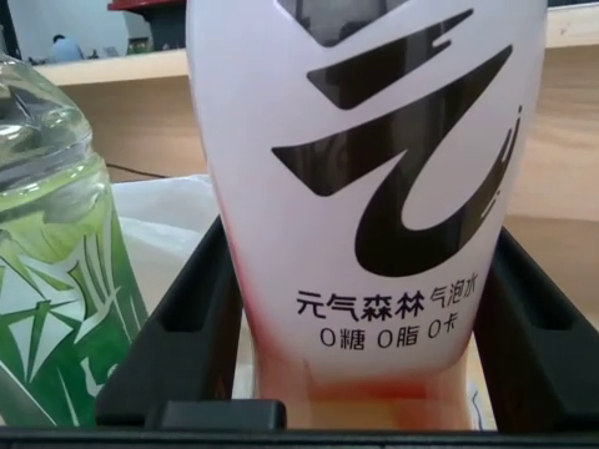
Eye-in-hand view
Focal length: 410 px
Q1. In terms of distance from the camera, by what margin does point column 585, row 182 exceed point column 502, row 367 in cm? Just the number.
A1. 26.0

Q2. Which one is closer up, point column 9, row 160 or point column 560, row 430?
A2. point column 560, row 430

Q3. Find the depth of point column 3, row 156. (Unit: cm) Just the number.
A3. 12.0

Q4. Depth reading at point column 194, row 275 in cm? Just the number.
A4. 9.7

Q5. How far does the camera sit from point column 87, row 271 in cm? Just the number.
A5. 14.5

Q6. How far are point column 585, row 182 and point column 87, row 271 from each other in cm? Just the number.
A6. 38.6

